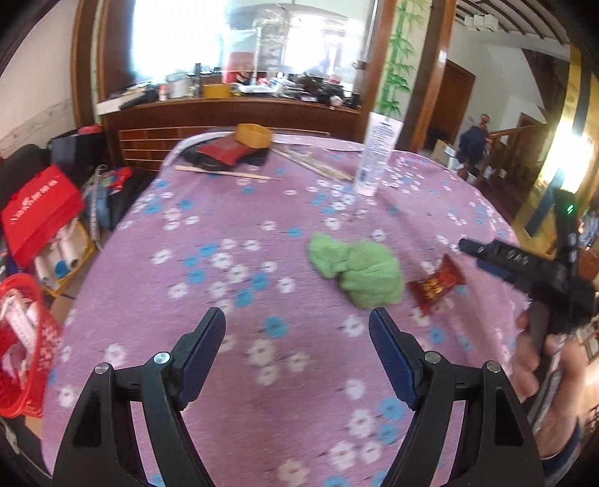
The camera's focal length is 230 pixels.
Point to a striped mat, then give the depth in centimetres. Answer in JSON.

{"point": null, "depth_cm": null}

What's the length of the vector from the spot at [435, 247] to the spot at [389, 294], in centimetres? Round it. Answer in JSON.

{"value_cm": 20}

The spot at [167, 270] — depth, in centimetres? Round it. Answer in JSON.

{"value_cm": 24}

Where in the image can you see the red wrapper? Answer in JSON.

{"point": [436, 285]}

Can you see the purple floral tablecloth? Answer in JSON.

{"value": true}

